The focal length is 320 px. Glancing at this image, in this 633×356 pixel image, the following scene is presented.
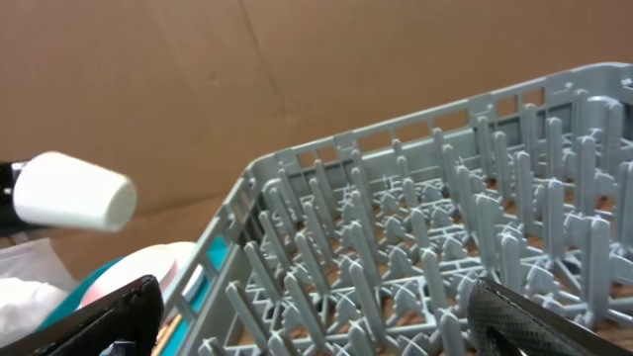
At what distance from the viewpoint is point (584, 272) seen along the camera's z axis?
0.222 metres

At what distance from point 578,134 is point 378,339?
1.110 ft

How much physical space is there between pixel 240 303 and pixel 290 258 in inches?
4.67

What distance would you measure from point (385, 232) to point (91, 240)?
70.0 centimetres

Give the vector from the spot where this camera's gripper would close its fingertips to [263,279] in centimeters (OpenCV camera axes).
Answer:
(-5.0, 6.9, 22.8)

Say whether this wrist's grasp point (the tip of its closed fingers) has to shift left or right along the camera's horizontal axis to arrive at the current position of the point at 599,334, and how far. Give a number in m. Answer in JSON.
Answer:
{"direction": "right", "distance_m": 0.195}

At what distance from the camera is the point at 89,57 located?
0.594 meters

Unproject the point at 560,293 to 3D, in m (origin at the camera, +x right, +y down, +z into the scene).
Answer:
(0.187, 0.088, 0.241)

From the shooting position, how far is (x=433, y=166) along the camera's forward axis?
1.516 feet

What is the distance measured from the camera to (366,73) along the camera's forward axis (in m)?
0.539

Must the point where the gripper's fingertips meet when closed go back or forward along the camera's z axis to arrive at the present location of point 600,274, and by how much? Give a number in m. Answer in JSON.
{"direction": "forward", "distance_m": 0.121}

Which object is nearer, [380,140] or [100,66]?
[380,140]

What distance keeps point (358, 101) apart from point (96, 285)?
48.5cm

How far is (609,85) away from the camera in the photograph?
1.217ft

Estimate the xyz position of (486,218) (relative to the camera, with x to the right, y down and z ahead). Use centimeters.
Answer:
(14.7, 3.5, 27.2)

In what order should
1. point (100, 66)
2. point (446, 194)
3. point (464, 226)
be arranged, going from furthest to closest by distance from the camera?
point (100, 66) → point (446, 194) → point (464, 226)

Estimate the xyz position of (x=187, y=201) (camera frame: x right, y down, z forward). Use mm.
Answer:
(-283, 55, 718)

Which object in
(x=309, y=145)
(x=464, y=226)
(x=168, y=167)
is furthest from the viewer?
(x=168, y=167)

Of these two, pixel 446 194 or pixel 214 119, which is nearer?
pixel 446 194

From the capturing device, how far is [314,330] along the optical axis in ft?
0.895

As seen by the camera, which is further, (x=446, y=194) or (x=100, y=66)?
(x=100, y=66)

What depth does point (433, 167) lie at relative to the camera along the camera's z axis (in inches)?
18.21

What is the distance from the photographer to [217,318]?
308mm

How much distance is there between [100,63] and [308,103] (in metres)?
0.399

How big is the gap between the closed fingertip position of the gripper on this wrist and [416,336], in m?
0.195

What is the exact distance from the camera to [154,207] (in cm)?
73.8

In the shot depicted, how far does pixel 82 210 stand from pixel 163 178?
0.455 meters
